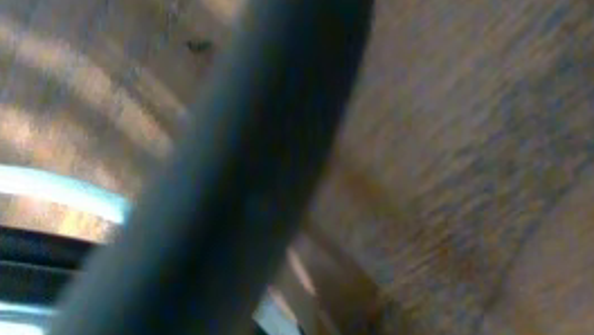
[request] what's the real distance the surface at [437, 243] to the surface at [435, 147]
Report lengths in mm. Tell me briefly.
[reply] Measured point to point, the surface at [437, 243] and the surface at [435, 147] are 11 millimetres apart.
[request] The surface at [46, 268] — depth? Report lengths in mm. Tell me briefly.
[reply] Seen from the camera, the surface at [46, 268] lies at a depth of 101 millimetres.
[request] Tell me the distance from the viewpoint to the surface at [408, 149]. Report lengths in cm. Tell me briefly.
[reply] Relative to the camera, the surface at [408, 149] sits at a depth of 7.1 centimetres.
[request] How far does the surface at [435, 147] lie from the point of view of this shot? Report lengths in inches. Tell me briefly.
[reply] Along the camera's viewing axis, the surface at [435, 147] is 2.7 inches out.
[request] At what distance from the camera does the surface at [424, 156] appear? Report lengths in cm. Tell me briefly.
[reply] In camera coordinates, the surface at [424, 156] has a depth of 7.1 centimetres.
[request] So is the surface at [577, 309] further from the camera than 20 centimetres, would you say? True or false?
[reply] False.
